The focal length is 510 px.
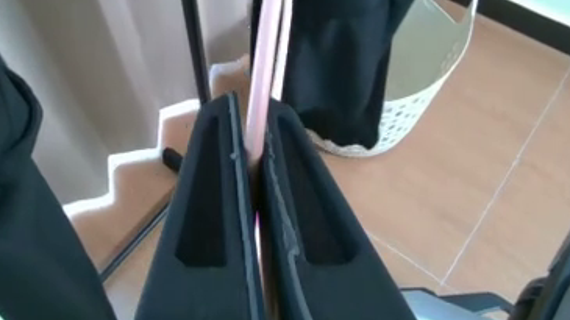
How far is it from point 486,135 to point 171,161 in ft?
2.688

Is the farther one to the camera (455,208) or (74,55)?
(455,208)

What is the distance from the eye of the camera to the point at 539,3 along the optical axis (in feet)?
4.672

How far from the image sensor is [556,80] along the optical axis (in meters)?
1.467

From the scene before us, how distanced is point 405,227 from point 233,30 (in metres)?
0.656

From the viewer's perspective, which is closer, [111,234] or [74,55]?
[74,55]

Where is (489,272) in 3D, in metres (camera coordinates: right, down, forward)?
(0.452, 0.249, 1.228)

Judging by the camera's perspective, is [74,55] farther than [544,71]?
No

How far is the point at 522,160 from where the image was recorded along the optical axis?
4.457ft

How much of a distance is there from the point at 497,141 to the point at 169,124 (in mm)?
855

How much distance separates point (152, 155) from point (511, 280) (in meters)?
0.911

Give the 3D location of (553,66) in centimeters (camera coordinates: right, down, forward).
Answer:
(72.5, -26.1, 148.8)

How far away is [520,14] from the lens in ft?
4.814

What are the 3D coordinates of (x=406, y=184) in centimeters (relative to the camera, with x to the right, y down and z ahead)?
(29.4, 5.7, 131.5)

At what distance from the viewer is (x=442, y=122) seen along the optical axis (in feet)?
4.577

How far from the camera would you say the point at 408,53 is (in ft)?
4.359

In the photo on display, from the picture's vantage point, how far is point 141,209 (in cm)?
128.0

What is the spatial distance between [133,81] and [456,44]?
72.7 centimetres

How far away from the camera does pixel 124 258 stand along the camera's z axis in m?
1.211

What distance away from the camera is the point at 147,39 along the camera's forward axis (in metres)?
1.054

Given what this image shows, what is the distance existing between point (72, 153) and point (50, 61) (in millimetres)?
258
